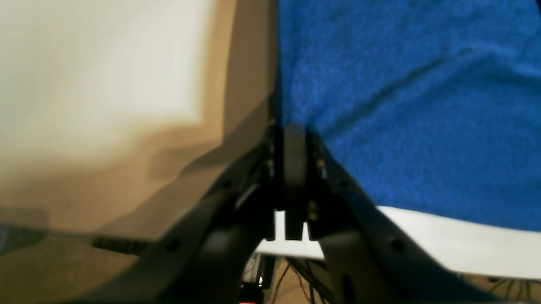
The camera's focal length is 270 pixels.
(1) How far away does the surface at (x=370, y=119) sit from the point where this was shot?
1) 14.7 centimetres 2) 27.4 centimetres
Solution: 1
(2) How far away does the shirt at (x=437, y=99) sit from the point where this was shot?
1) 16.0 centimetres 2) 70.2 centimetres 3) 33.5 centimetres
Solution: 1
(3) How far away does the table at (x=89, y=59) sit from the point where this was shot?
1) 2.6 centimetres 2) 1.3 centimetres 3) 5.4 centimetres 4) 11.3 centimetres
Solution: 4
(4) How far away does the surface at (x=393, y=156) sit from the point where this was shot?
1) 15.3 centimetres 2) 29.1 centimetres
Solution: 1
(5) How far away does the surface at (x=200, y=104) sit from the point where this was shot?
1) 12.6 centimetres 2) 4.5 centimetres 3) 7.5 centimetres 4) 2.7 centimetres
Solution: 1
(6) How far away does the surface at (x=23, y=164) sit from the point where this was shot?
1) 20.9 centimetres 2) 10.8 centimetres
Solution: 2
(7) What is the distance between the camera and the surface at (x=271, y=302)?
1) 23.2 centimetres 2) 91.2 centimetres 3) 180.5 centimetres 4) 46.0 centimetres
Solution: 2
